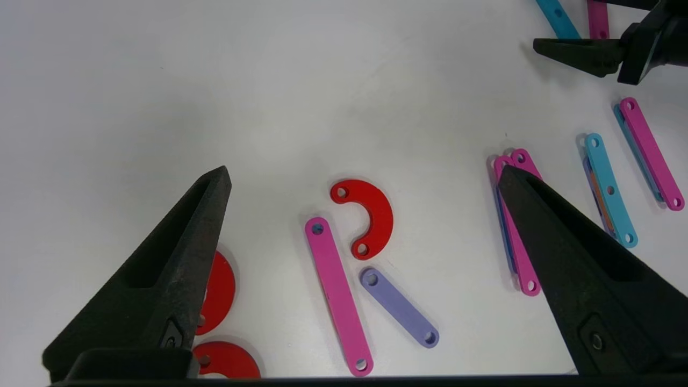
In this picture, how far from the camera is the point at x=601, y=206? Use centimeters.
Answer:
Around 34.6 cm.
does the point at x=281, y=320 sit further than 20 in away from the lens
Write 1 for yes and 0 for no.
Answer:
0
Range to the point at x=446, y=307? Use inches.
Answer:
It's 11.9 in away.
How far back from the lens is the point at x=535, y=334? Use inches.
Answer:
I'd say 12.5 in.
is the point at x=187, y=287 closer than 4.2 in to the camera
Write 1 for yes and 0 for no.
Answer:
1
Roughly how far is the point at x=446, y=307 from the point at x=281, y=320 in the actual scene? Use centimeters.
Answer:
Roughly 14.2 cm.
